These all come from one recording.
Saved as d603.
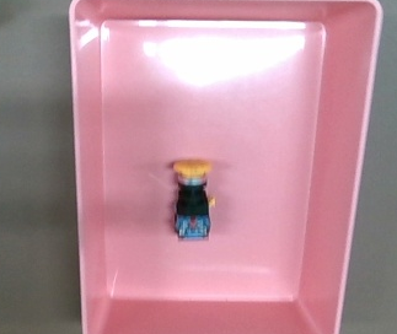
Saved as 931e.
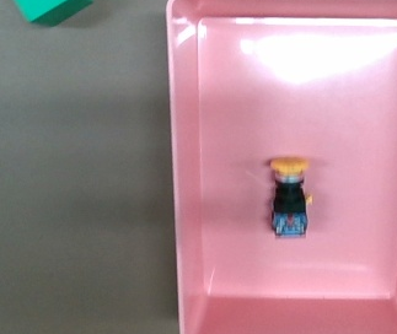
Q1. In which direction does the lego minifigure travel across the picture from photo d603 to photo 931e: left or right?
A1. right

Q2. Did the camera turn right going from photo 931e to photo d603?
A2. yes

